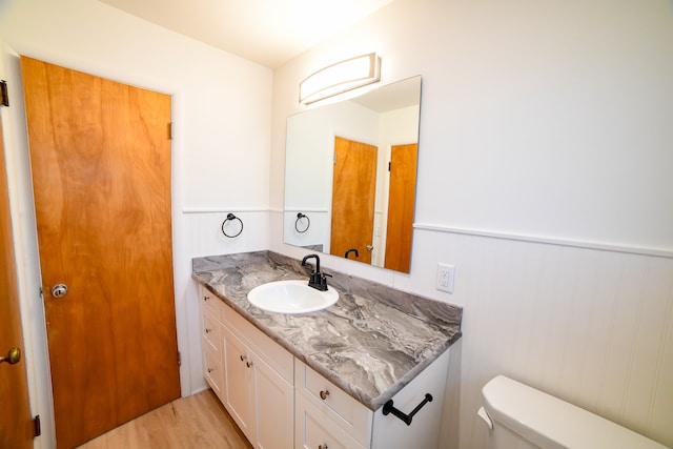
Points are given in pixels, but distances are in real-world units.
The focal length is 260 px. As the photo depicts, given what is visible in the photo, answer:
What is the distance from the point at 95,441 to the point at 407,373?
74.7 inches

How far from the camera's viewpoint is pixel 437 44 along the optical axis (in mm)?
1135

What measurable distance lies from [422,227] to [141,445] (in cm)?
197

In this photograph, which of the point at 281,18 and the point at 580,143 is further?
the point at 281,18

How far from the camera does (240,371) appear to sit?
1.40m

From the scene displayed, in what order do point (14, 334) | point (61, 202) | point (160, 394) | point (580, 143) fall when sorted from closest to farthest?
point (580, 143)
point (14, 334)
point (61, 202)
point (160, 394)

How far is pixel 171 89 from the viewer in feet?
5.22

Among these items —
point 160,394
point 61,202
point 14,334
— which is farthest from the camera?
point 160,394

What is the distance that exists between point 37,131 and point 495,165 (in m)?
2.05

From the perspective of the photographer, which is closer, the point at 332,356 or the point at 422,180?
the point at 332,356

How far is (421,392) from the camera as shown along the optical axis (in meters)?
0.97

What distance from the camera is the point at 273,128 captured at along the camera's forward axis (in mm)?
2057

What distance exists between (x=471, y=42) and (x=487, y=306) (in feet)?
3.50

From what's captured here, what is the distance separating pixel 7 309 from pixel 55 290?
36 centimetres

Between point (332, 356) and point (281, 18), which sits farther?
point (281, 18)

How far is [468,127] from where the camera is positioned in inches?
42.0

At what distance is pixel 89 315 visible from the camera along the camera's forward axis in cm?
143

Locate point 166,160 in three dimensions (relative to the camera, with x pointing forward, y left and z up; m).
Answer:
(1.61, 1.06, 0.40)

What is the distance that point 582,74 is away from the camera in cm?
83

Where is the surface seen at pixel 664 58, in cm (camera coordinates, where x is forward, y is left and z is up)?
(72, -91, 46)

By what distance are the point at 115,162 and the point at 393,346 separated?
172 centimetres

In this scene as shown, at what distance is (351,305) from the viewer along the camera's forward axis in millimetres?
1365

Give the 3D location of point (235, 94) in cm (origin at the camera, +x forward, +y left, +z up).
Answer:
(186, 73, 93)
